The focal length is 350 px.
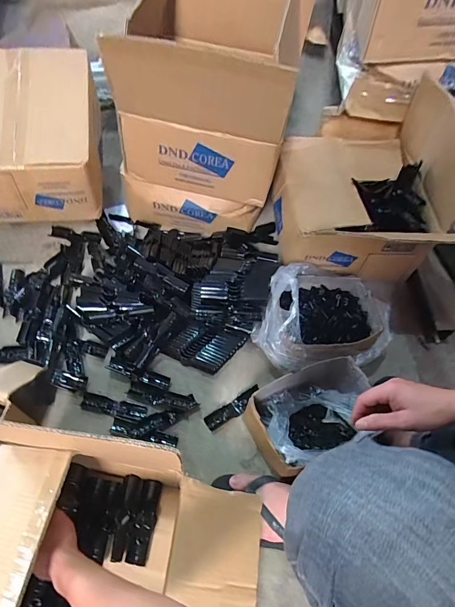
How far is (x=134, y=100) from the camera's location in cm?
70.2

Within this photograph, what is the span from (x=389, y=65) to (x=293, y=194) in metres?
0.28

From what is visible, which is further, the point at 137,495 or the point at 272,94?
the point at 272,94

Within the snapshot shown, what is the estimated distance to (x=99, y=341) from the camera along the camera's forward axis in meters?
0.72

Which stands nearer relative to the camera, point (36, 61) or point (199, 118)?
point (199, 118)

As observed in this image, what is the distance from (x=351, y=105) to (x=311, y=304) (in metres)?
0.47

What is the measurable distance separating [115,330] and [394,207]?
2.121 feet

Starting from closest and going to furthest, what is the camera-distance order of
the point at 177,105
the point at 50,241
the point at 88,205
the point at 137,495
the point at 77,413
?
the point at 137,495 → the point at 77,413 → the point at 177,105 → the point at 88,205 → the point at 50,241

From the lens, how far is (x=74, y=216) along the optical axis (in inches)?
32.44

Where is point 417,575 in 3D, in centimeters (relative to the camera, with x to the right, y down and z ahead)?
(9.2, 13.3, 15.4)

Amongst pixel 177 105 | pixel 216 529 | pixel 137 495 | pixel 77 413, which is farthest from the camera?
pixel 177 105

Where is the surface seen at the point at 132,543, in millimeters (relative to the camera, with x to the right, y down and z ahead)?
(-150, 383, 470)

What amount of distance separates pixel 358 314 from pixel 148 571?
2.036ft

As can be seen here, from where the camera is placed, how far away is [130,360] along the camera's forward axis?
0.68 meters

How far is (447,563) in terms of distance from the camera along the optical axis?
0.513 ft

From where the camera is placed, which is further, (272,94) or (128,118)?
(128,118)

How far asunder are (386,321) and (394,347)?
8.5 cm

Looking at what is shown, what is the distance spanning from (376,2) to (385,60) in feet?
0.30

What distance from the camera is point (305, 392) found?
0.67 metres

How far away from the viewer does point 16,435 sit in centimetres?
51.5

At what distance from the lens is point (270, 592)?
48.3cm

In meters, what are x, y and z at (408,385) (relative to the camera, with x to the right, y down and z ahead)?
(0.243, 0.124, 0.499)

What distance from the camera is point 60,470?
0.39m
